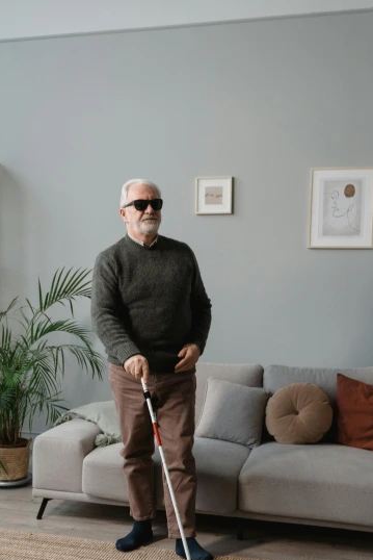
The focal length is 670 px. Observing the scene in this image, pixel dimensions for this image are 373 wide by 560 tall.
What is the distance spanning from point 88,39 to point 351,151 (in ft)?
6.09

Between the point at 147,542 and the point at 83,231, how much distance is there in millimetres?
2244

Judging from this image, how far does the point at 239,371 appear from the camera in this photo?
3618mm

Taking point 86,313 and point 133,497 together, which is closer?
point 133,497

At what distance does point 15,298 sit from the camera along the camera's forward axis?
460 centimetres

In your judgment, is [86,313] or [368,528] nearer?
[368,528]

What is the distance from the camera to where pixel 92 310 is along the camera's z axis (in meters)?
2.78

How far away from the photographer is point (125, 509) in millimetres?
3387

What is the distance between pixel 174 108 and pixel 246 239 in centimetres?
95

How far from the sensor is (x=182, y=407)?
2.76 m

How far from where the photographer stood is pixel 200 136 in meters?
4.25

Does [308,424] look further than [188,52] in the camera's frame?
No

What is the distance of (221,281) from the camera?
166 inches

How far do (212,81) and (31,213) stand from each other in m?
1.48

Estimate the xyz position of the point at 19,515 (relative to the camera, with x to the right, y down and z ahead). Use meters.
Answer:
(-0.83, 1.17, 3.24)

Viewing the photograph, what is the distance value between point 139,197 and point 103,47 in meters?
2.06

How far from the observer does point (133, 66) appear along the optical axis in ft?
14.3

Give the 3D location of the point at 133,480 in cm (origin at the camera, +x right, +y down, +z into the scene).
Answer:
(-23, 87, 283)

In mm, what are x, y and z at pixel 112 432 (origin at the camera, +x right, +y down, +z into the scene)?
(-370, 764, 3298)

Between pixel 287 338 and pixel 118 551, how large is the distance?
5.88 feet

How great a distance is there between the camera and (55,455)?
10.4 ft
